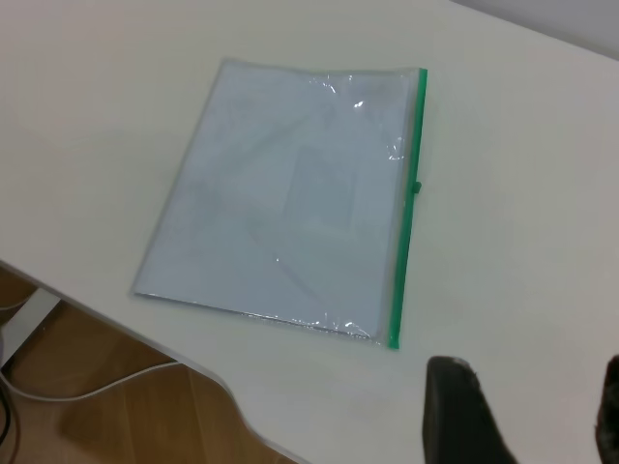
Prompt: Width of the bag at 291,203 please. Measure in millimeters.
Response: Around 238mm.

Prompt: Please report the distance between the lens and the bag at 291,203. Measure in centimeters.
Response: Around 57.6cm.

